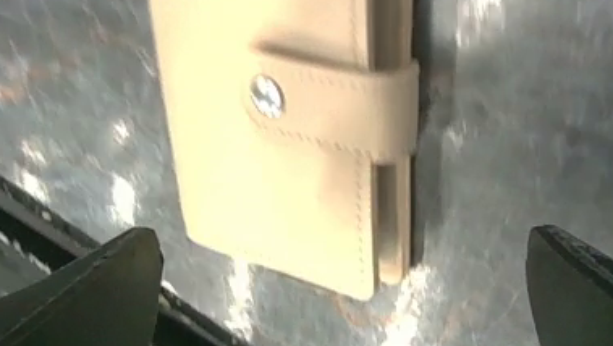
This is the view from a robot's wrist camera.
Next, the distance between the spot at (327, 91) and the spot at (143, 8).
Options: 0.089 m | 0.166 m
0.089 m
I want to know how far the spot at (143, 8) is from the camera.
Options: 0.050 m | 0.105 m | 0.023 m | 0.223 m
0.223 m
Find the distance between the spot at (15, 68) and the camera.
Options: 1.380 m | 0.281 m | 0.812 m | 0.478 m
0.281 m
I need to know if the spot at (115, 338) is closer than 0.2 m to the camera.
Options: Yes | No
Yes
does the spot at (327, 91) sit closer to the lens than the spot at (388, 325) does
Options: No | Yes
Yes
